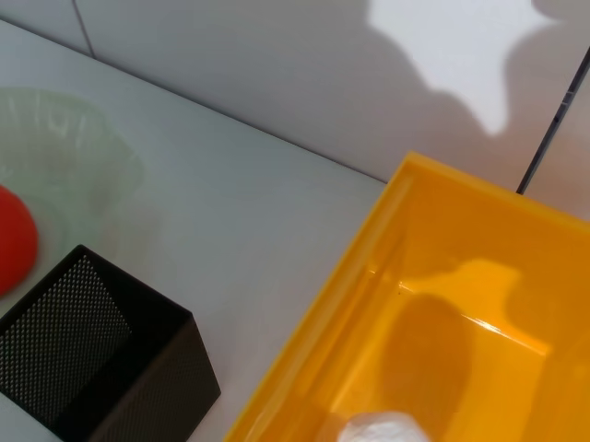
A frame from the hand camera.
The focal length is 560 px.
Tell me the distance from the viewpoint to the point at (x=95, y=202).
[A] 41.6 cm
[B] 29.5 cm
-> [A]
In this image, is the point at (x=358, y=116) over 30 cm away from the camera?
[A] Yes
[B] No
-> [A]
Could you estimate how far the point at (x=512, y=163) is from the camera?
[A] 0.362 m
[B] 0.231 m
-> [A]
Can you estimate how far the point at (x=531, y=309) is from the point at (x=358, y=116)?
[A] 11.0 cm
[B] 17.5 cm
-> [B]
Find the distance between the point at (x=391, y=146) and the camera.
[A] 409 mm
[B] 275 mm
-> [A]
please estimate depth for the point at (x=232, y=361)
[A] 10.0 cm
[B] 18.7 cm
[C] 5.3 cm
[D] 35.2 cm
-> [D]
